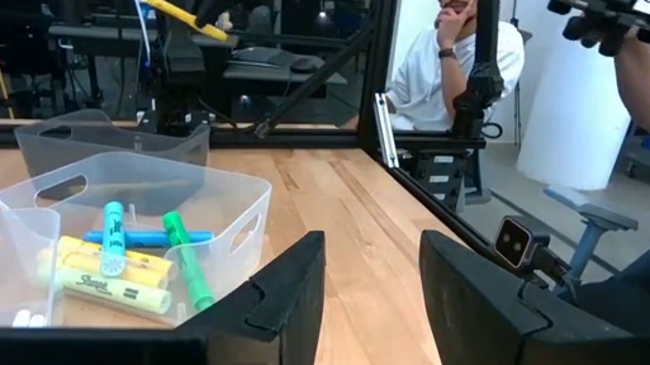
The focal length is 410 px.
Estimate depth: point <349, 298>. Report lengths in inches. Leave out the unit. 15.1
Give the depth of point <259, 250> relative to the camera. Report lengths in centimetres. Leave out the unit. 41.4
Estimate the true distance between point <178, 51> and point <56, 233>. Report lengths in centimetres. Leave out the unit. 42.1
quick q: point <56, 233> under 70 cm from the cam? yes
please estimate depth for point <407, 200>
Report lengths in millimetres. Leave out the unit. 612
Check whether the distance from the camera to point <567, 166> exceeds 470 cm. no
